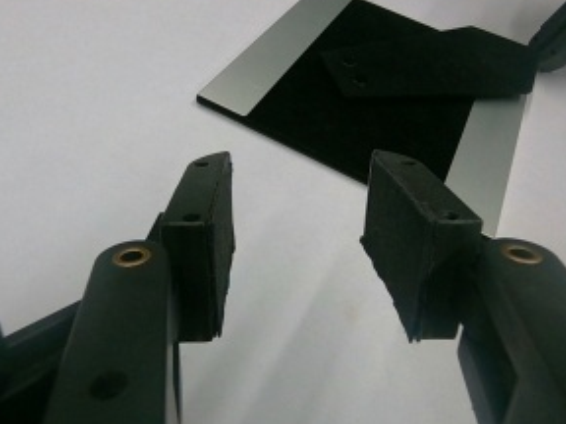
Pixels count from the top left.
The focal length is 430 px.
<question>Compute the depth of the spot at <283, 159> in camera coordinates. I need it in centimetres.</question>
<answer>The spot at <283, 159> has a depth from the camera of 20.9 cm.</answer>
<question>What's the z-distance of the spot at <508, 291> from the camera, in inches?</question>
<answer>The estimated depth of the spot at <508, 291> from the camera is 2.7 in.</answer>
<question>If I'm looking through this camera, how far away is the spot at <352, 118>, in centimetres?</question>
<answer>From the lens, the spot at <352, 118> is about 23.0 cm away.</answer>
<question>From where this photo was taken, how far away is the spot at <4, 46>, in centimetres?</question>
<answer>Measured from the camera, the spot at <4, 46> is 22.4 cm away.</answer>
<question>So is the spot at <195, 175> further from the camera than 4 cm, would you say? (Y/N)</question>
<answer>Y</answer>
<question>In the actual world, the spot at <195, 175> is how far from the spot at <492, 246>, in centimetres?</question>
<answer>The estimated distance from the spot at <492, 246> to the spot at <195, 175> is 6.4 cm.</answer>
